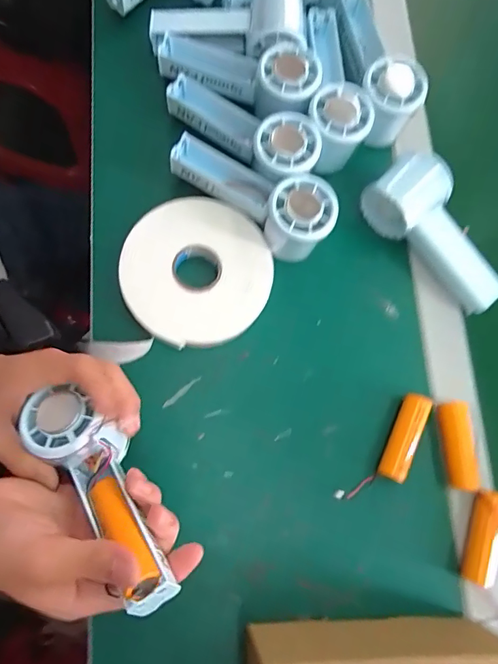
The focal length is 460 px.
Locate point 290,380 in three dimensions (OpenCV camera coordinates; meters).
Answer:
(0.036, 0.043, 0.406)

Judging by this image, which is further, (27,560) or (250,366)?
(250,366)

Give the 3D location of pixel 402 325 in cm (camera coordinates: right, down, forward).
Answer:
(13.9, -0.6, 42.5)

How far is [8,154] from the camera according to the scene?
40.47 inches

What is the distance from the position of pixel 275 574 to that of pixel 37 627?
0.91 meters

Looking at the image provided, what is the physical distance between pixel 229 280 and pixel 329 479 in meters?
0.19

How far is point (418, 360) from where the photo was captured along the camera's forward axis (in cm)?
41.6

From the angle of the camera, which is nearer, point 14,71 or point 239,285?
point 239,285

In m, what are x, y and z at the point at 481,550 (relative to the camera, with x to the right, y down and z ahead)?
(0.184, 0.174, 0.378)

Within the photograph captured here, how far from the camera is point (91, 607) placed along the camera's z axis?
0.26m

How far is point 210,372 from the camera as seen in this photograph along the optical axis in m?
0.40

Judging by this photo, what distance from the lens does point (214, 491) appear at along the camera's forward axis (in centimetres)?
37.7

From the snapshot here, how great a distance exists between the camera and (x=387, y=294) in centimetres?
43.1

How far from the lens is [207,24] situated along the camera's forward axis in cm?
43.5

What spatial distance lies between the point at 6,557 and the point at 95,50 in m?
0.48

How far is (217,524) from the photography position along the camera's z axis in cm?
37.2

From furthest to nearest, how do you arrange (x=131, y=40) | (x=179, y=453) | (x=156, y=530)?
(x=131, y=40)
(x=179, y=453)
(x=156, y=530)

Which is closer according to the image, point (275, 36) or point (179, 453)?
point (179, 453)

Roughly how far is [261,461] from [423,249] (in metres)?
0.24

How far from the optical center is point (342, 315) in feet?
1.39

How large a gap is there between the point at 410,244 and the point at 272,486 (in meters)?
0.25

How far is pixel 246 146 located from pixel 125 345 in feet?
0.69

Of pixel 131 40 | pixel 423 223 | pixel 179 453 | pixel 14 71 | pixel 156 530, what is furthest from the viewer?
pixel 14 71
